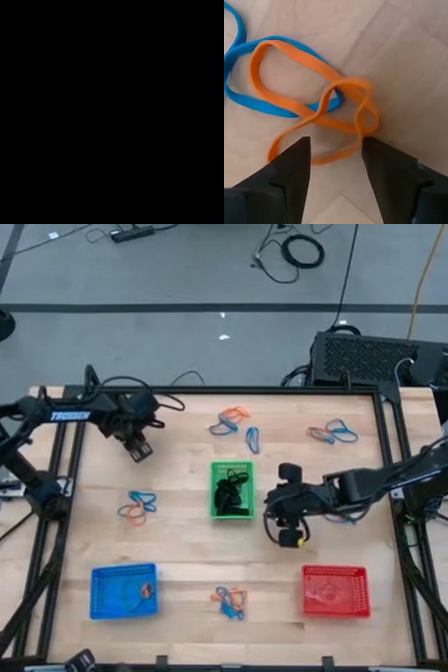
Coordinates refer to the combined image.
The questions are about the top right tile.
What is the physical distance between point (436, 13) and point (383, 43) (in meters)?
0.022

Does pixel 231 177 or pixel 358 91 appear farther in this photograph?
pixel 231 177

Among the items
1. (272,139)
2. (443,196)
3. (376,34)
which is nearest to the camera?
(443,196)

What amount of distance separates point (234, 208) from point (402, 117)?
0.255 feet

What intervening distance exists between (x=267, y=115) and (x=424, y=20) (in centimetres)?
8.6

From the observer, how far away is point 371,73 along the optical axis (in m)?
0.092

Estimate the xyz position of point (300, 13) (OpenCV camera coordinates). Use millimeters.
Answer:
(-17, -46, 92)

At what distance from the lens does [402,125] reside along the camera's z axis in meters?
0.094

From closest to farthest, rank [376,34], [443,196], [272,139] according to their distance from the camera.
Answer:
1. [443,196]
2. [376,34]
3. [272,139]

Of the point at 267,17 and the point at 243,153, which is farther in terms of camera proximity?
the point at 243,153

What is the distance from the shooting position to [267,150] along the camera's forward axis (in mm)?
114

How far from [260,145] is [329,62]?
63 millimetres

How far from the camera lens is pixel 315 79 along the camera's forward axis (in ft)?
0.321

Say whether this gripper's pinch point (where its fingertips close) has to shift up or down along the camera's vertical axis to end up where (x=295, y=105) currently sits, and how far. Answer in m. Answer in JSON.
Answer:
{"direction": "up", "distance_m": 0.023}

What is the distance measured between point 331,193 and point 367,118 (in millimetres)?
48

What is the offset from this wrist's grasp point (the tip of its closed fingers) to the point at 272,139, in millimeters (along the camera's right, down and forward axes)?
(-37, -5, 1)

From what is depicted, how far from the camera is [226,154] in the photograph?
0.121 metres

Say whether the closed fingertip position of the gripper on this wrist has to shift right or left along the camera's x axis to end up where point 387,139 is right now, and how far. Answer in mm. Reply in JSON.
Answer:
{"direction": "right", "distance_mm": 23}

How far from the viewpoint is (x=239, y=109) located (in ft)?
0.365

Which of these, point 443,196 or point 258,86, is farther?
point 258,86

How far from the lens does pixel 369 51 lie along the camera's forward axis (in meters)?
0.090

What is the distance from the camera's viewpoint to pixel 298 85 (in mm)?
100

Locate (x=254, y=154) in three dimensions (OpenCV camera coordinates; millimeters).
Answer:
(-49, 25, 116)

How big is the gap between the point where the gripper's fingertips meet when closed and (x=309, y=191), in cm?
3.1

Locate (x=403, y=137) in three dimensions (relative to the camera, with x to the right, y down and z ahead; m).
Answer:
(0.031, 0.012, 0.096)

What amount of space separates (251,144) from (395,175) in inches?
3.22

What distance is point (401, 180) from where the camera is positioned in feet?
0.236
